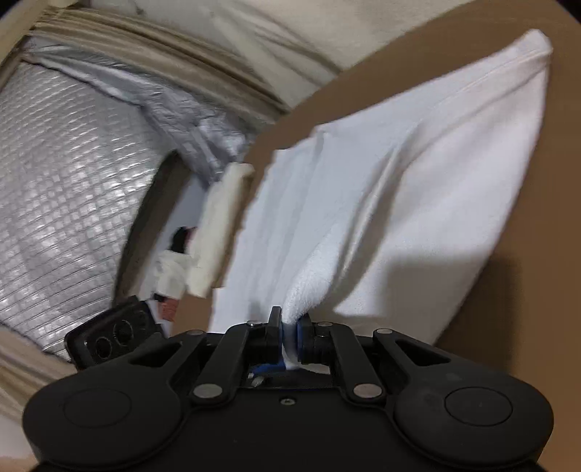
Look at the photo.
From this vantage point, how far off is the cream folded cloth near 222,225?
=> ~69.6 centimeters.
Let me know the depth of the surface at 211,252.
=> ~67.8 centimeters.
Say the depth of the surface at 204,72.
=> ~111.3 centimeters.
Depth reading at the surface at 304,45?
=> ~65.8 centimeters.
